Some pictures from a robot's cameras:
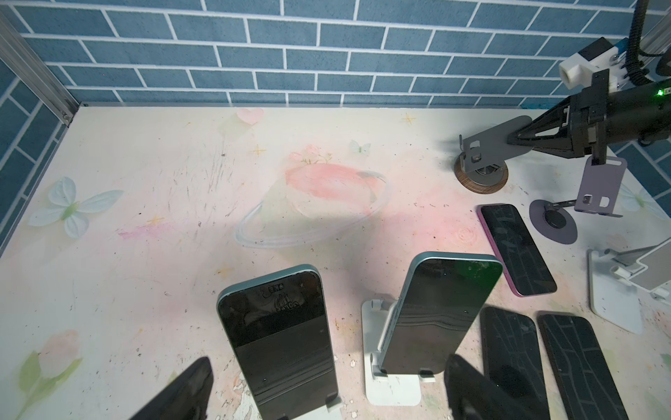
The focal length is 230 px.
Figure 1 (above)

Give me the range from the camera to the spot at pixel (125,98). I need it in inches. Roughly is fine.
about 20 inches
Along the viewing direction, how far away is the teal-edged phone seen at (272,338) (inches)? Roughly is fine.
about 7 inches
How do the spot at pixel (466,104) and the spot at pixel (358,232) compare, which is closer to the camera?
the spot at pixel (358,232)
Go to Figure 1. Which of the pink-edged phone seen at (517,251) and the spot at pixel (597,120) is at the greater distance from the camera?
the pink-edged phone seen at (517,251)
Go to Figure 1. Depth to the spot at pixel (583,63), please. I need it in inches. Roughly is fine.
about 13 inches
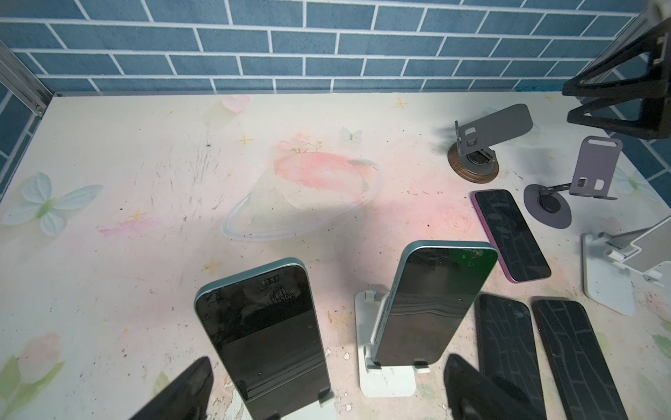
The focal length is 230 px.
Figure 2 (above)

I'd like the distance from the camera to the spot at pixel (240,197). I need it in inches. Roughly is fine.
about 15 inches
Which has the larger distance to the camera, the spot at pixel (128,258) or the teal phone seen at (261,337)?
the spot at pixel (128,258)
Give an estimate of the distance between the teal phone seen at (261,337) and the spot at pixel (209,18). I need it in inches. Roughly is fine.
about 19 inches
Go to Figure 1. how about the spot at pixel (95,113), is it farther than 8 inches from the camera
yes
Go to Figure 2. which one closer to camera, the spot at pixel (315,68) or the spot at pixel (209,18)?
the spot at pixel (209,18)
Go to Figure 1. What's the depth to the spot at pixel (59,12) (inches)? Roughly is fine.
about 15 inches
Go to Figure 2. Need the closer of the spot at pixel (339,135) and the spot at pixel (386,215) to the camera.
the spot at pixel (386,215)
